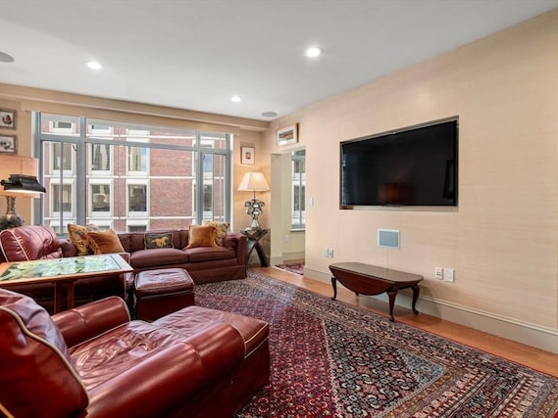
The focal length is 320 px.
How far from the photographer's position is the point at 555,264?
2.39 m

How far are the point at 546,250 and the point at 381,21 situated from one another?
216 cm

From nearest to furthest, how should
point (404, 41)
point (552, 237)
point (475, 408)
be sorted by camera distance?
point (475, 408)
point (552, 237)
point (404, 41)

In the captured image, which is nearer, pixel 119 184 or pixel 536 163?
pixel 536 163

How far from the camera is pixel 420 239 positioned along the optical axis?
3.31 meters

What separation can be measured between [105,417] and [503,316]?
2.95 meters

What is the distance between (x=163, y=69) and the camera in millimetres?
3492

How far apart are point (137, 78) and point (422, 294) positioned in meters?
3.94

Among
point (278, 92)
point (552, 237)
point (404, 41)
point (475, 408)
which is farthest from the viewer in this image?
point (278, 92)

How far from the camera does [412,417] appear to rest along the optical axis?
1.68m

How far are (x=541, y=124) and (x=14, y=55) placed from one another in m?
4.73

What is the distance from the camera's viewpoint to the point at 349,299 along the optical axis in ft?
12.3

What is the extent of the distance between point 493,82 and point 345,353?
2.54 metres

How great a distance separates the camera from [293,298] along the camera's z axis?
3750 mm

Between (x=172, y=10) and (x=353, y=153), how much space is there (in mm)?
2534

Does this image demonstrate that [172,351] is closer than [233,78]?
Yes

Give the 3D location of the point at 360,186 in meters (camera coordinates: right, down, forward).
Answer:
(1.00, -0.28, 3.97)

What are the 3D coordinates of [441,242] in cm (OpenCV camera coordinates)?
(158, 32, 312)

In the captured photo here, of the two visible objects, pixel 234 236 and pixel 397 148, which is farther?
pixel 234 236

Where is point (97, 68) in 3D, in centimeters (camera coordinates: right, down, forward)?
(-194, -151, 344)

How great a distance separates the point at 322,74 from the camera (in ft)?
11.9

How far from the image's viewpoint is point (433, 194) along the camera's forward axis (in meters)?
3.18

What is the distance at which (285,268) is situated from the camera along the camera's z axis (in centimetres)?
548
